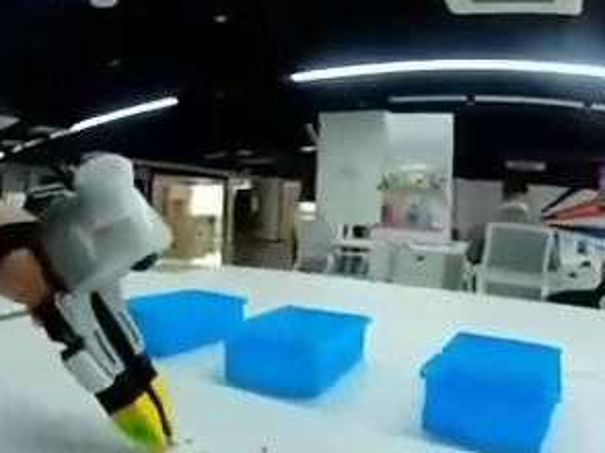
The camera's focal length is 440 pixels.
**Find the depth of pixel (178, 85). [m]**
The depth is 4.231 m.

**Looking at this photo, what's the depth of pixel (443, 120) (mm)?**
About 4066 mm.

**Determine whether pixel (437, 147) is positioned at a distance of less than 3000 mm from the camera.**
no

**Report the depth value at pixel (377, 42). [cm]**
326.9 cm from the camera.

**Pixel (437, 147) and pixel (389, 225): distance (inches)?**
Straight line: 35.8 in.

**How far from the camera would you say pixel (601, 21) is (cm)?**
Looks like 220.8 cm.

